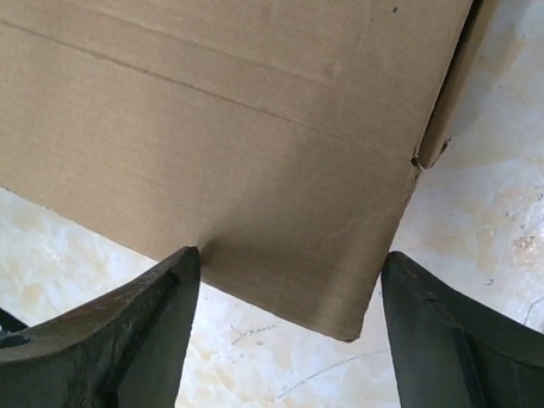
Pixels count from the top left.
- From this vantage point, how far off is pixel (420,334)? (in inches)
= 4.0
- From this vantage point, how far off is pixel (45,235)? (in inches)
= 12.2
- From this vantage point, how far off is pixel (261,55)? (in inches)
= 5.3
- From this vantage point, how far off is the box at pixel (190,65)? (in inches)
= 5.6
